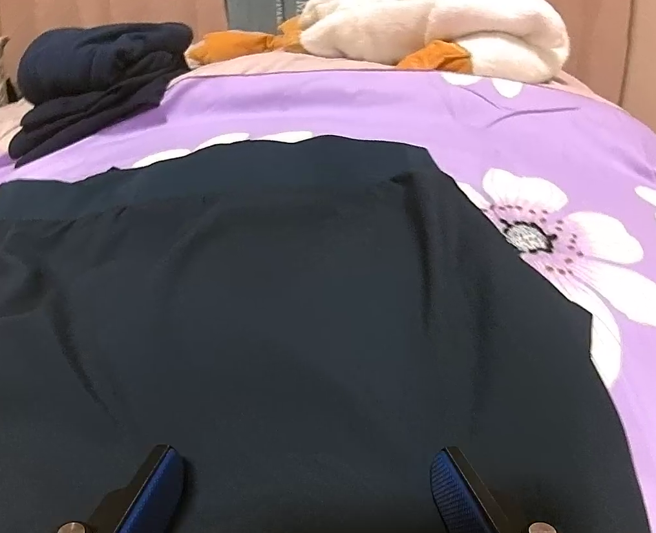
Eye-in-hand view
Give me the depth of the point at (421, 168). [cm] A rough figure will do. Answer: 27 cm.
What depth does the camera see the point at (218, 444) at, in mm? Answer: 116 mm.
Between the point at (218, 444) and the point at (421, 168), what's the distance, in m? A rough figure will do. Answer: 0.22 m.
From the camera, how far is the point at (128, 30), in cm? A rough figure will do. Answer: 53 cm.
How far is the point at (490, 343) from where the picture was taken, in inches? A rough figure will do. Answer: 6 in.
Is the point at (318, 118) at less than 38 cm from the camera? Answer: No.
